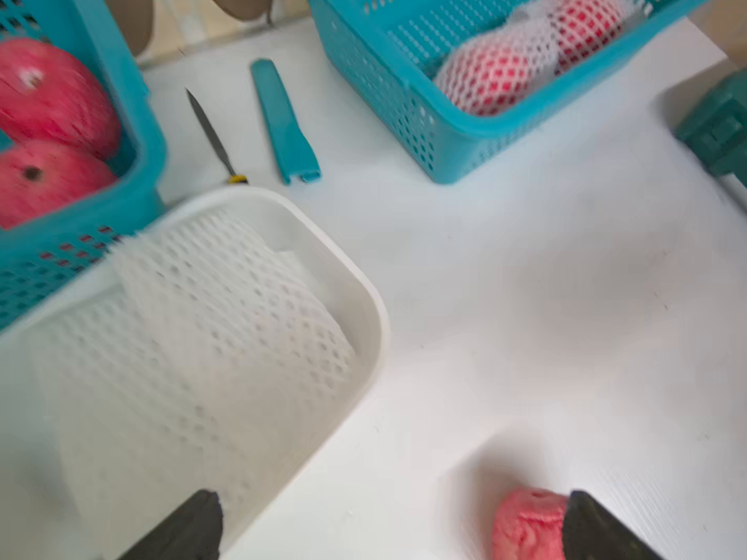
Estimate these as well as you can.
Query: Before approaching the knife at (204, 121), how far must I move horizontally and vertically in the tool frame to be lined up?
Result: left by 17.0 centimetres and up by 8.8 centimetres
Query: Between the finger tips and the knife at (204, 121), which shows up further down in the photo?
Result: the finger tips
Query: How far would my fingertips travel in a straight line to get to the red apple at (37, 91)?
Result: 33.4 centimetres
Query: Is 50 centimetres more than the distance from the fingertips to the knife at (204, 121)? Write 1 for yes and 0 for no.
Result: 1
